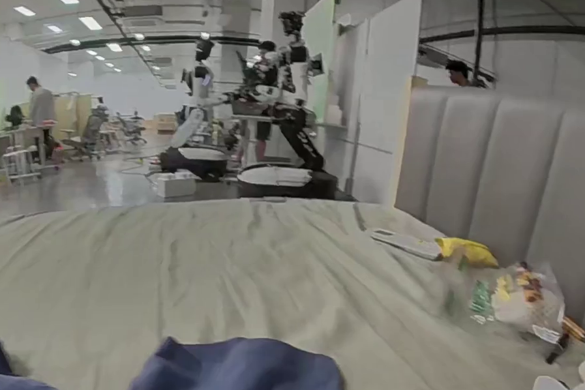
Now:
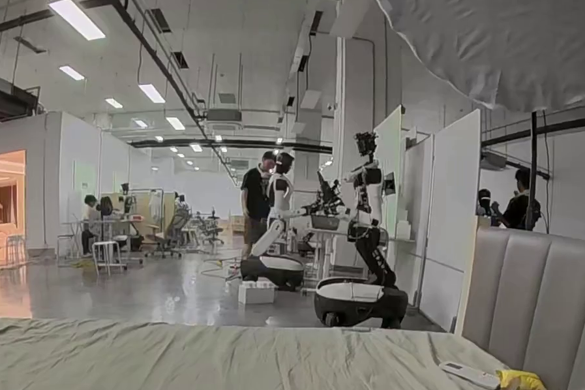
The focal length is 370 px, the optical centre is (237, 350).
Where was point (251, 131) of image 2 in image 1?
[173, 26]
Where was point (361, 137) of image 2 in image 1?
[286, 17]
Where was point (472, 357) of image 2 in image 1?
[406, 227]
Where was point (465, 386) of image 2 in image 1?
[397, 254]
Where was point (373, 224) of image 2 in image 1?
[298, 104]
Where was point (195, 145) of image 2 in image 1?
[113, 45]
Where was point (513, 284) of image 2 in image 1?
[454, 145]
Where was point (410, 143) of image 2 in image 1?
[343, 30]
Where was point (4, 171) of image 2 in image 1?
out of view
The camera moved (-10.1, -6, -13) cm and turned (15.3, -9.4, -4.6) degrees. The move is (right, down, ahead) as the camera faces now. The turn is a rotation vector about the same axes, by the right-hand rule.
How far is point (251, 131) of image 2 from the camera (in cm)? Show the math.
In image 1: (173, 26)
Lens distortion: too large to triangulate
Estimated depth ≈ 679.0 cm
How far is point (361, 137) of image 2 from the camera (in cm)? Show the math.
In image 1: (286, 17)
Lens distortion: too large to triangulate
Estimated depth ≈ 239.3 cm
